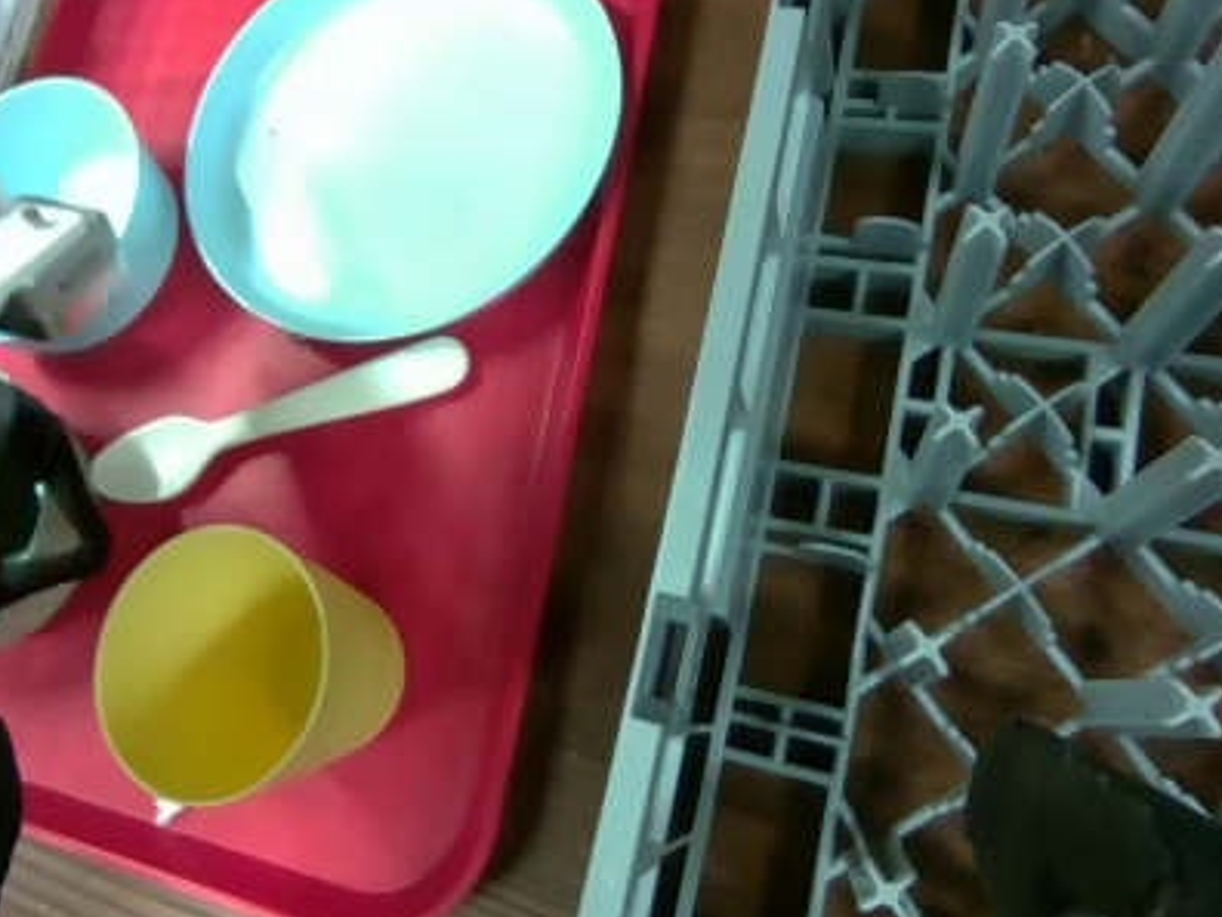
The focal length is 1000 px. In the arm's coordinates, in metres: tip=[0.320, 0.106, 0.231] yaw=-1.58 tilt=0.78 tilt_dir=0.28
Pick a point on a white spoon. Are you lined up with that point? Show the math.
White spoon: pixel (149, 464)
Going straight down, the gripper lands at: (674, 740)
Offset right in the picture: about -0.209 m
Offset up in the picture: about 0.100 m
Picture right, in the arm's axes = (cos(yaw), sin(yaw)) = (cos(-1.58), sin(-1.58)) = (-0.009, -1.000)
Picture up, in the arm's axes = (-sin(yaw), cos(yaw)) = (1.000, -0.009)
Move = offset right * picture right + offset up * picture up = -0.209 * (-0.009, -1.000) + 0.100 * (1.000, -0.009) = (0.102, 0.208) m
New position = tip + move = (0.320, 0.106) + (0.102, 0.208) = (0.422, 0.314) m
Length of the move = sqrt(0.102^2 + 0.208^2) = 0.232 m
Lined up (within 0.02 m)? 0.232 >= 0.02, so no
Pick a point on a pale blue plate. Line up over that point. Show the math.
Pale blue plate: pixel (402, 131)
Going straight down, the gripper lands at: (674, 740)
Offset right in the picture: about -0.109 m
Offset up in the picture: about 0.236 m
Picture right, in the arm's axes = (cos(yaw), sin(yaw)) = (cos(-1.58), sin(-1.58)) = (-0.009, -1.000)
Picture up, in the arm's axes = (-sin(yaw), cos(yaw)) = (1.000, -0.009)
Move = offset right * picture right + offset up * picture up = -0.109 * (-0.009, -1.000) + 0.236 * (1.000, -0.009) = (0.237, 0.107) m
New position = tip + move = (0.320, 0.106) + (0.237, 0.107) = (0.557, 0.213) m
Length of the move = sqrt(0.237^2 + 0.107^2) = 0.260 m
Lined up to begin with (within 0.02 m)? 0.260 >= 0.02, so no
